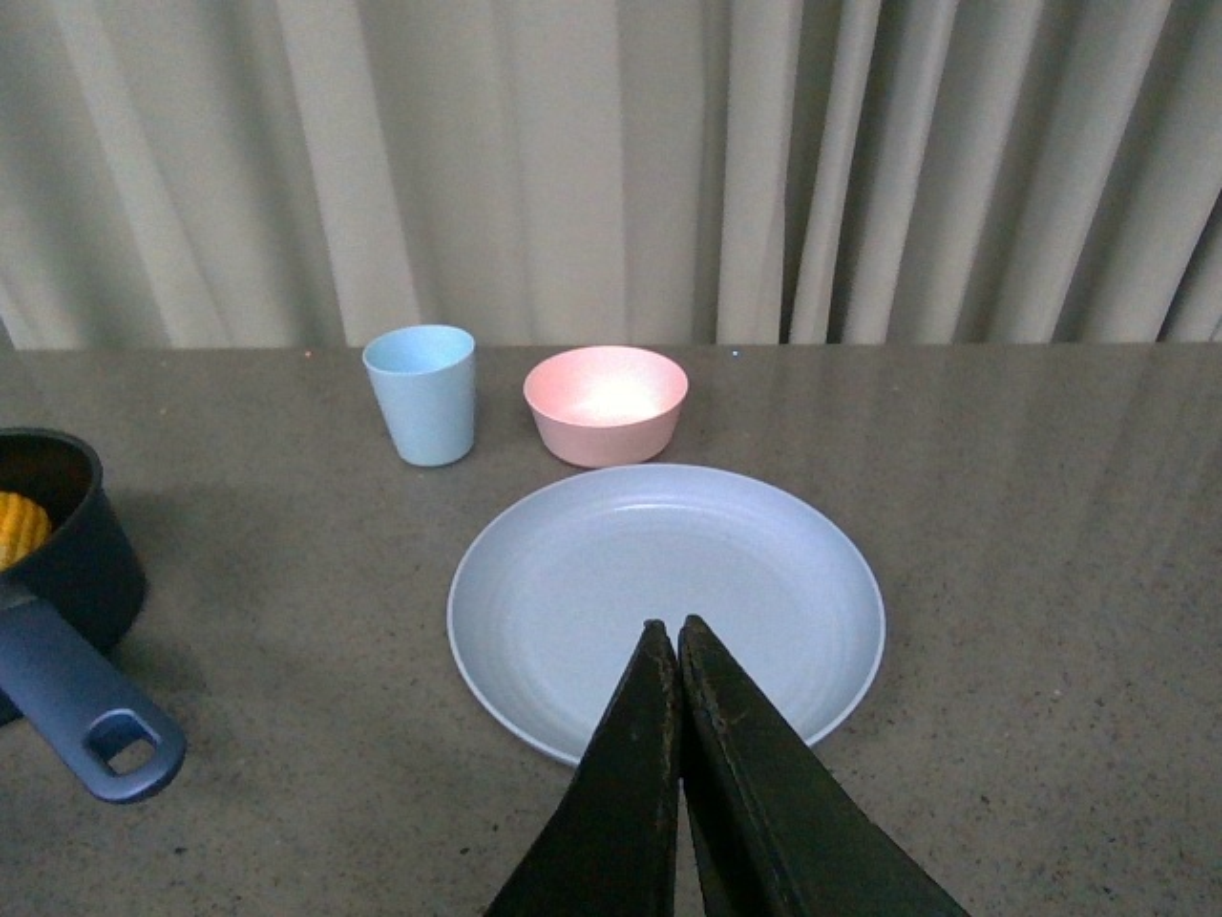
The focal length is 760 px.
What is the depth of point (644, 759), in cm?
7.2
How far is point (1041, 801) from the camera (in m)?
0.328
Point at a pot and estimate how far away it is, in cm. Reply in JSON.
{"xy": [73, 593], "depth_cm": 37.7}
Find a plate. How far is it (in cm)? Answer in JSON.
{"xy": [613, 549], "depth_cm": 46.1}
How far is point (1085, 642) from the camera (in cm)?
40.4
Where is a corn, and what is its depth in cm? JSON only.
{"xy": [23, 520], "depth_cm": 44.1}
